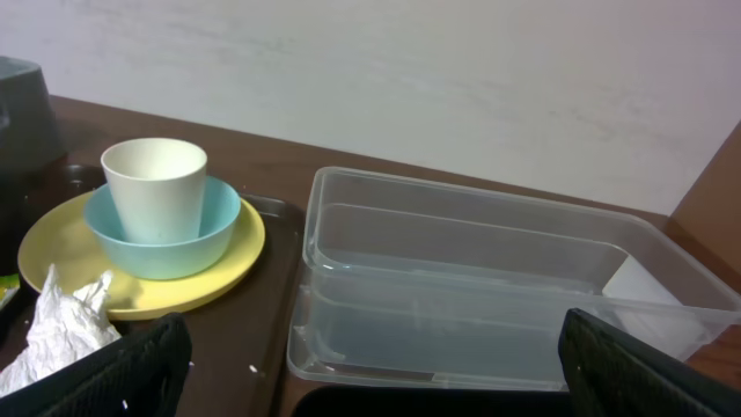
**If I widen the canvas only on the side where the cup lies relative to the gripper, do I extend the left or right edge?**
left

**A crop window starts centred on the image; to bring it closer to the blue bowl @ 170,261, should it slide right or left?**
left

